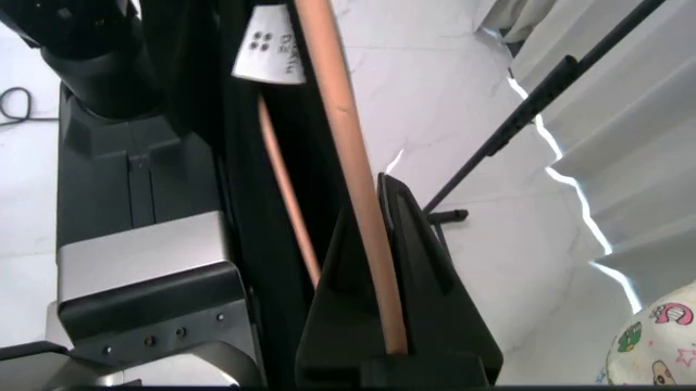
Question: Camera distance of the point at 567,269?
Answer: 127 centimetres

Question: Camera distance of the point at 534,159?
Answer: 147 centimetres

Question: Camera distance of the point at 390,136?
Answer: 139 centimetres

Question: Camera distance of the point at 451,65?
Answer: 161 centimetres

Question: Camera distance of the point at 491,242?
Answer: 127 centimetres

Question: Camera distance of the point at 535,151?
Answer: 149 centimetres

